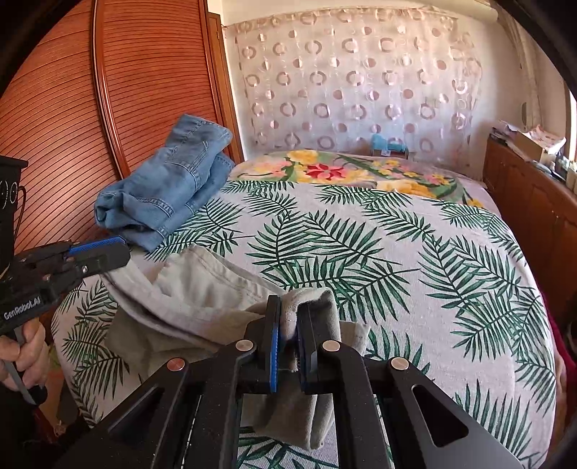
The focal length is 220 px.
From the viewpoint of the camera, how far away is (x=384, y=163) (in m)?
1.172

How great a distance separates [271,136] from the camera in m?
2.055

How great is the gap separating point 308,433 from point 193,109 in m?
1.260

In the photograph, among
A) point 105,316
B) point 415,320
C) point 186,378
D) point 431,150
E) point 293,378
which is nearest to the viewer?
point 186,378

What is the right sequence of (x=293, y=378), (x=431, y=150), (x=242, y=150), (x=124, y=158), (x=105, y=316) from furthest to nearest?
(x=242, y=150), (x=431, y=150), (x=124, y=158), (x=105, y=316), (x=293, y=378)

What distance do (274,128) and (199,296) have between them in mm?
2147

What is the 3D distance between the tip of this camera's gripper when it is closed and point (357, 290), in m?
0.112

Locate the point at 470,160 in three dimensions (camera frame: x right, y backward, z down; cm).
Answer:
(164.8, -140.0, -77.9)

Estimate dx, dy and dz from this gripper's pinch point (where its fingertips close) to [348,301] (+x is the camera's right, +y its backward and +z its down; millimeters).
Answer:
(59, -79, 15)

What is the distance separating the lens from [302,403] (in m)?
0.120

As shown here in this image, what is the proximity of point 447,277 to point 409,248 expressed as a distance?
0.064 meters

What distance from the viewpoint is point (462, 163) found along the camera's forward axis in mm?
1453

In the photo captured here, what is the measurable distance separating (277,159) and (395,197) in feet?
3.388

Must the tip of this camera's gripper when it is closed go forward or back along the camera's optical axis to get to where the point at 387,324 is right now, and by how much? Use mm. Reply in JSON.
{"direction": "forward", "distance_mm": 52}

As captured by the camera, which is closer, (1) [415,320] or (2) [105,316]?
(1) [415,320]

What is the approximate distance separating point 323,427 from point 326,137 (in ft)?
6.954

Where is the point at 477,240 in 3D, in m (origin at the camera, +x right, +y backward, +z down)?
(0.282, -0.244, -0.011)

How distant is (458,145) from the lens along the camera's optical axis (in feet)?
4.541

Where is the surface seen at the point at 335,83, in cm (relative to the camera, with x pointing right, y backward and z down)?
(41.4, -151.8, -139.5)

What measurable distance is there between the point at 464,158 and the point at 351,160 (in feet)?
4.084

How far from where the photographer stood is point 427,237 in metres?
0.265

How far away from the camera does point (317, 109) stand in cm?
172.7

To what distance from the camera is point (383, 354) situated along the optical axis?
15.9 cm

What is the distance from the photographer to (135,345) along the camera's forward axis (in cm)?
16.9

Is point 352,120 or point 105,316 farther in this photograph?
point 352,120

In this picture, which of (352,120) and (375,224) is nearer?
(375,224)

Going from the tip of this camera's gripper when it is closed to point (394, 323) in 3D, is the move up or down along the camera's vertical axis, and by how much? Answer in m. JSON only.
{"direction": "down", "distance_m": 0.033}
